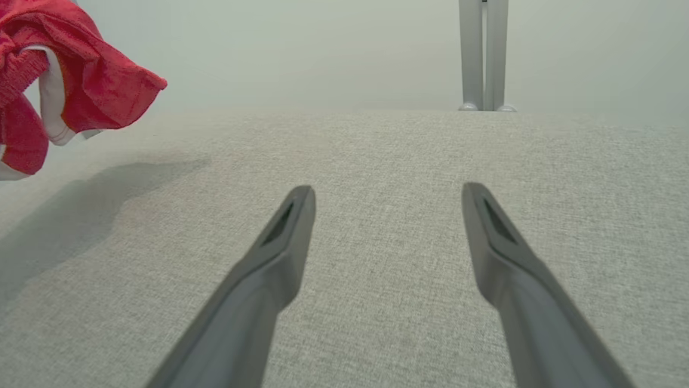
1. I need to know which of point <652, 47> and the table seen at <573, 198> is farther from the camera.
point <652, 47>
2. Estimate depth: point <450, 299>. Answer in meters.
0.196
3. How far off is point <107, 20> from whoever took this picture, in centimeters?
98.0
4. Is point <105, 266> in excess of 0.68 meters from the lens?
no
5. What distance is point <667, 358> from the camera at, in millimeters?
148
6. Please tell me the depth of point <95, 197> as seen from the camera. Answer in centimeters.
37.9
